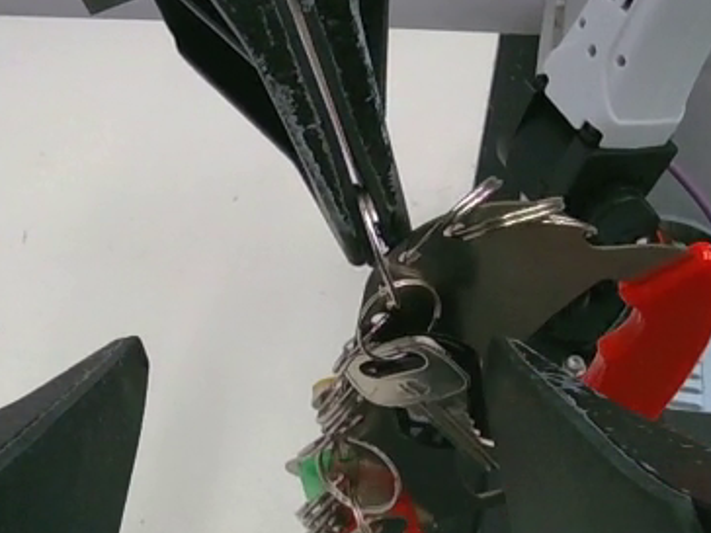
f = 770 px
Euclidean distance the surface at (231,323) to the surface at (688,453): 18 inches
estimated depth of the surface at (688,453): 4 inches
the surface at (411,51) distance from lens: 27 inches
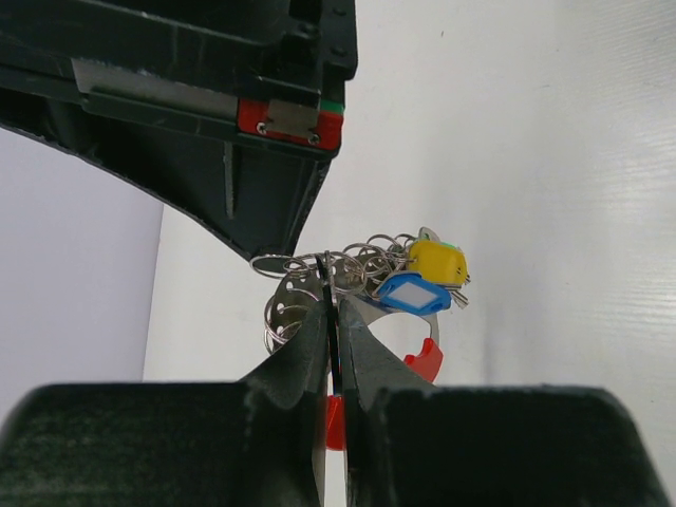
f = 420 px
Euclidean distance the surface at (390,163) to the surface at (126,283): 19 inches
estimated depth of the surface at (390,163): 16 inches
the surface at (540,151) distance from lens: 12 inches
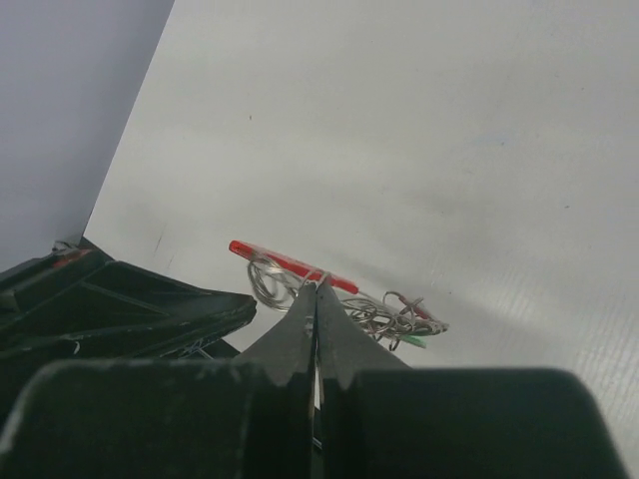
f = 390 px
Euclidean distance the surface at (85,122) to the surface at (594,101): 30 inches
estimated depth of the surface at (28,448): 1 inch
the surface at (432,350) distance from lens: 13 inches
